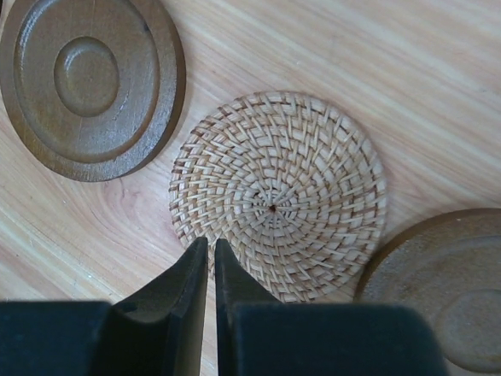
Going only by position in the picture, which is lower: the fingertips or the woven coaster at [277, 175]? The fingertips are lower in the picture.
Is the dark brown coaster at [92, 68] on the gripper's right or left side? Left, as far as I can tell.
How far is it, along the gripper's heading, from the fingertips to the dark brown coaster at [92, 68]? Approximately 8 cm.
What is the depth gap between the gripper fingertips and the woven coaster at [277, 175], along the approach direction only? 3 cm more.
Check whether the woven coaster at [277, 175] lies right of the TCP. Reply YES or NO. YES
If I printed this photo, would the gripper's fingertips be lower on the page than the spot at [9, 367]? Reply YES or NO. NO.
